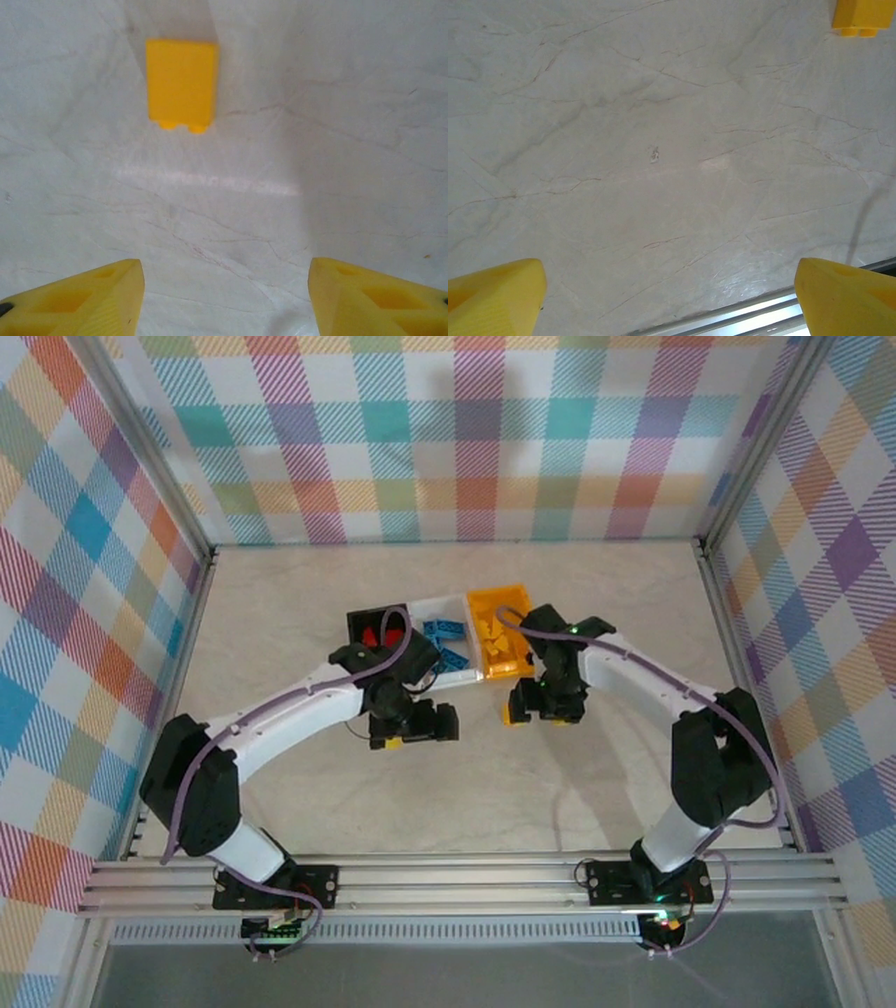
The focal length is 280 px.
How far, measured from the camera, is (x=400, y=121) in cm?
13.2

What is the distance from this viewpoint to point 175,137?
0.514 ft

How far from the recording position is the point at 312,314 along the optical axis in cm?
19.5

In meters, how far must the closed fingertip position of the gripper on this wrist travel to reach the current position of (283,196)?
0.078

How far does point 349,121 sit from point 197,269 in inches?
5.48

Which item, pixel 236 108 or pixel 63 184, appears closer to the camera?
pixel 236 108

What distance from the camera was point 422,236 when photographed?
155 millimetres

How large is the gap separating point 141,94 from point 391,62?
0.123 meters

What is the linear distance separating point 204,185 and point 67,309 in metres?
0.103

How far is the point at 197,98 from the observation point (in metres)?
0.129

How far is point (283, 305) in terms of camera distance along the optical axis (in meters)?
0.197

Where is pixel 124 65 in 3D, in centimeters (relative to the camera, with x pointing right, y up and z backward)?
(-5.1, 5.5, -14.4)

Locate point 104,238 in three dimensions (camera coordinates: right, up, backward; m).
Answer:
(-0.085, -0.051, -0.201)

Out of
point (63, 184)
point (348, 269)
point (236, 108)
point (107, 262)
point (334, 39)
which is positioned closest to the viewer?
point (348, 269)

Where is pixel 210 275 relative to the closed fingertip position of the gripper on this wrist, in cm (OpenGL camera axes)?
(-0.8, -4.2, -10.4)

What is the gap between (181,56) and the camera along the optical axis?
0.123 m

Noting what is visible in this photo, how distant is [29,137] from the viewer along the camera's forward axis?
0.175 metres

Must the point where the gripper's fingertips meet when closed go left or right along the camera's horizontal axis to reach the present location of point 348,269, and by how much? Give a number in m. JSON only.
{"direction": "right", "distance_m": 0.035}

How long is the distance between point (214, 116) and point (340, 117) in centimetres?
6.3

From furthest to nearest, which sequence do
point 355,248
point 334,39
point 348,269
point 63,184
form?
point 63,184
point 355,248
point 334,39
point 348,269

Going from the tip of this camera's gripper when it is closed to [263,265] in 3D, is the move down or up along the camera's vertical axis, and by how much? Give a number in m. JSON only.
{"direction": "down", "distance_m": 0.030}

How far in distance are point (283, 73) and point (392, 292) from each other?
0.331 feet

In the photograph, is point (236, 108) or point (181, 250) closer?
point (236, 108)

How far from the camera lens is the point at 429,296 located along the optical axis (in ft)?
0.209

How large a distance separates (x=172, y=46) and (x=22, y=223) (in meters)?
0.185

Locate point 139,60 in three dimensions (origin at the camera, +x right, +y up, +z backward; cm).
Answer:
(-4.2, 5.6, -14.2)
